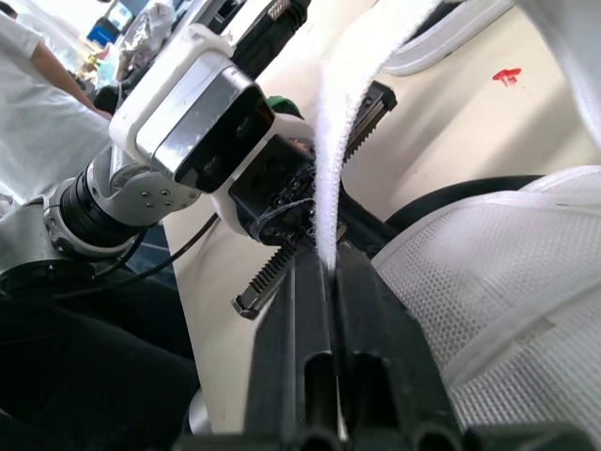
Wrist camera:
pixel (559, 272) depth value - 8.6 centimetres
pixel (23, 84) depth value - 100.5 centimetres
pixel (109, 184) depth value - 21.0 centimetres
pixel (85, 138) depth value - 109.8 centimetres
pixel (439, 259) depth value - 10.5 centimetres
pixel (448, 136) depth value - 22.4 centimetres
